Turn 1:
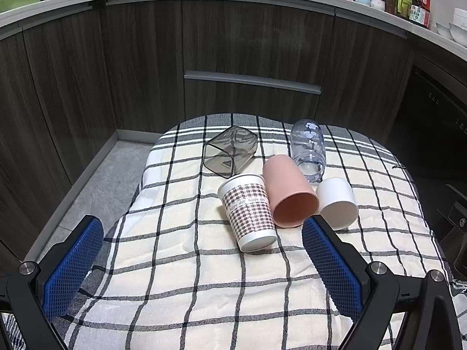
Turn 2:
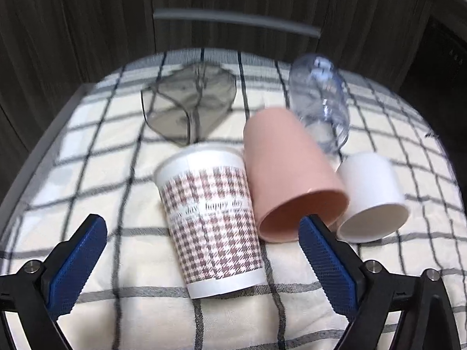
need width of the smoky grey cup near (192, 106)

~111 millimetres

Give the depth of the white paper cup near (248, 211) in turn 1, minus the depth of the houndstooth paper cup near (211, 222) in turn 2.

162 millimetres

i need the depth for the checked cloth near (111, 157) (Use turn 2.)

~241 millimetres

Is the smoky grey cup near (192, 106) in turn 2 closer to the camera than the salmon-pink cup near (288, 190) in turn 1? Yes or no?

yes

